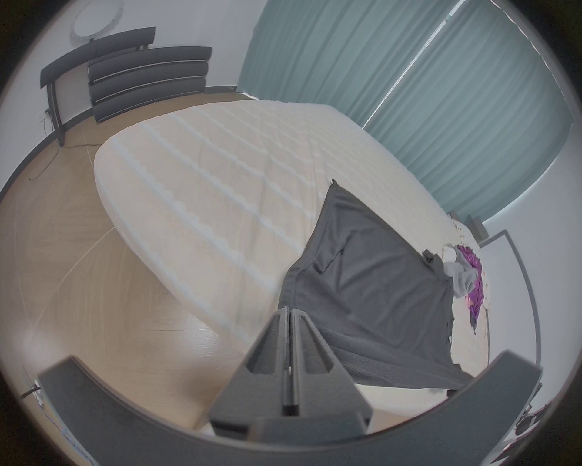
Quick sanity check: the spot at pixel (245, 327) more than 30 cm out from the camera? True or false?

false

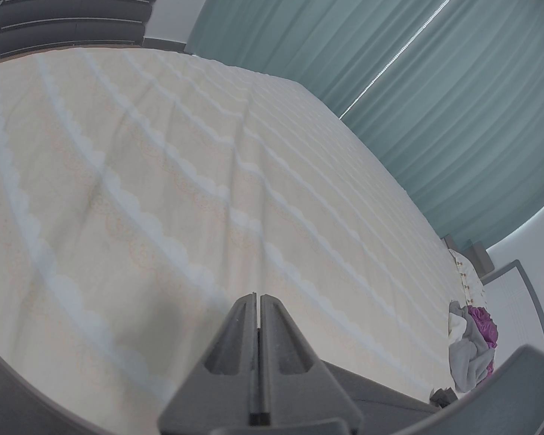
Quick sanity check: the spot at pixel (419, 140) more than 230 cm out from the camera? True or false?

false

